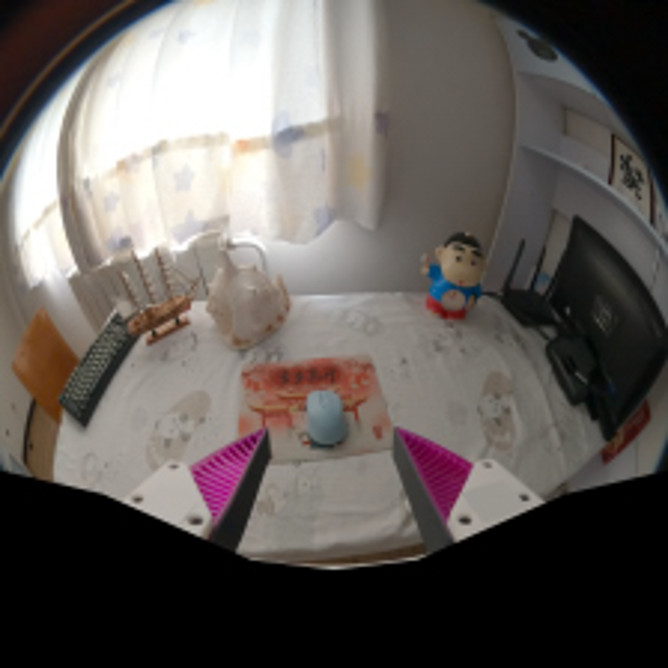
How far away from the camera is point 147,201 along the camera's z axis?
0.55 metres

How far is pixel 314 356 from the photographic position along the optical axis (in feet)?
1.75

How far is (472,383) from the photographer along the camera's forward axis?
49.1 centimetres

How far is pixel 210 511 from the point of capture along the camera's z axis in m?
0.07

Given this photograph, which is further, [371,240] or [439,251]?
[371,240]

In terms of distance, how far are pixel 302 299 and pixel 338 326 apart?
13.5 centimetres

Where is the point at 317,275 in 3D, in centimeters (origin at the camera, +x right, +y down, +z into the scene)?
(-5.9, -20.3, 91.4)

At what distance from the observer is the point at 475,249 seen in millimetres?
495

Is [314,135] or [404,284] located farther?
[404,284]

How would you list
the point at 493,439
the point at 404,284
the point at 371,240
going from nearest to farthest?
the point at 493,439 < the point at 371,240 < the point at 404,284

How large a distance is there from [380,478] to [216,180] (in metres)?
0.84

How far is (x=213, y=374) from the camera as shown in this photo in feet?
1.58

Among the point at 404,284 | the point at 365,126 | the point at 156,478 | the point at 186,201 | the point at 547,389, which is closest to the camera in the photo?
the point at 156,478

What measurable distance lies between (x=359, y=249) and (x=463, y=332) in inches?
17.61

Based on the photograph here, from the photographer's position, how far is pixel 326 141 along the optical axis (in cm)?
54.9

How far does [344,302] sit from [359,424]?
1.094ft

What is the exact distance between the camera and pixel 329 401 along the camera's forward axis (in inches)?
16.32

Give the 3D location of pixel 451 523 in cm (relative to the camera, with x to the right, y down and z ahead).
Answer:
(3.9, 6.3, 6.1)

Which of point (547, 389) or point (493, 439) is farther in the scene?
point (547, 389)

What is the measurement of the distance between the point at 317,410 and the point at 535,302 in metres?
0.76

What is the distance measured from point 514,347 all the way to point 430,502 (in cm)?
65.2

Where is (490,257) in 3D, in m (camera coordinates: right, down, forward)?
(0.582, -0.280, 0.818)

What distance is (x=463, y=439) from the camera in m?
0.40
